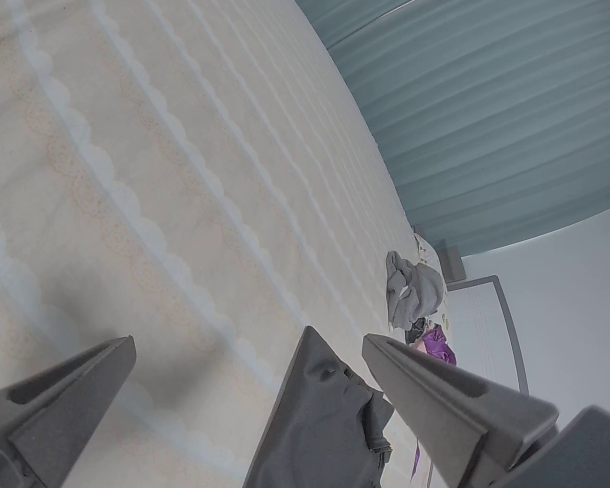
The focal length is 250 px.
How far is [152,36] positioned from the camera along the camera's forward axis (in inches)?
6.15

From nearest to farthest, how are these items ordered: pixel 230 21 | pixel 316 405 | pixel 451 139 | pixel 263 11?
1. pixel 316 405
2. pixel 230 21
3. pixel 263 11
4. pixel 451 139

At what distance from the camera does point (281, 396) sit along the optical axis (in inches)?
8.25

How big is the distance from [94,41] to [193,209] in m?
0.160

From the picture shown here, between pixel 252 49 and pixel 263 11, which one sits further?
pixel 263 11

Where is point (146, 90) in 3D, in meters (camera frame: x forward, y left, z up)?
(0.148, 0.120, 0.122)

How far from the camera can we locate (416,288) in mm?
602

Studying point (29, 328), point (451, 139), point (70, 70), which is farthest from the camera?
point (451, 139)

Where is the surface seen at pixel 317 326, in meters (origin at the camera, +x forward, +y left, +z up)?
(0.286, -0.016, -0.095)

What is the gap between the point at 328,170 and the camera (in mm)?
437

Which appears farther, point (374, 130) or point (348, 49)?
point (374, 130)

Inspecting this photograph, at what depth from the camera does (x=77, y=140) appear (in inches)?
3.90

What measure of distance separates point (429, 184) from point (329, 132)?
132.1cm

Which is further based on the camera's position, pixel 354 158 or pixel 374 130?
pixel 374 130

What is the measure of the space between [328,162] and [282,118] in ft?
0.449

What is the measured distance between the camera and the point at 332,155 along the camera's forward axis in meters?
0.486

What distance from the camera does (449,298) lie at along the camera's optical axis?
1.519 meters

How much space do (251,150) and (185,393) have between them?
23.0 centimetres

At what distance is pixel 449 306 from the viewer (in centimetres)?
147.3

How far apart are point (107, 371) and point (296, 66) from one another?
23.80 inches

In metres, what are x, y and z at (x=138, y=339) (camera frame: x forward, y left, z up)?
(0.115, 0.090, -0.057)

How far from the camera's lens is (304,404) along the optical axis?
0.715 feet

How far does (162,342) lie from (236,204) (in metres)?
0.130
